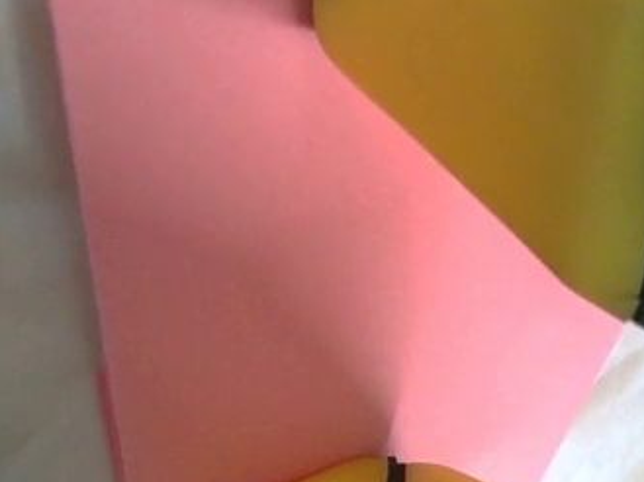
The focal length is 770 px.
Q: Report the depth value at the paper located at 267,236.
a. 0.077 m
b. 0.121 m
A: a.
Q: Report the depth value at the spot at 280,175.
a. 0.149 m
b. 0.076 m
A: b.
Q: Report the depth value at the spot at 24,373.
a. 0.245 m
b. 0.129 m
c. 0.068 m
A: c.
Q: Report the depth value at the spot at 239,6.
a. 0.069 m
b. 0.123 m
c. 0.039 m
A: a.
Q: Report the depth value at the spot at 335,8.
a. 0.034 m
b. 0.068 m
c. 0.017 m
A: b.
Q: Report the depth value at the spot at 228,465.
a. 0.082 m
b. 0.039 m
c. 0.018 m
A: a.
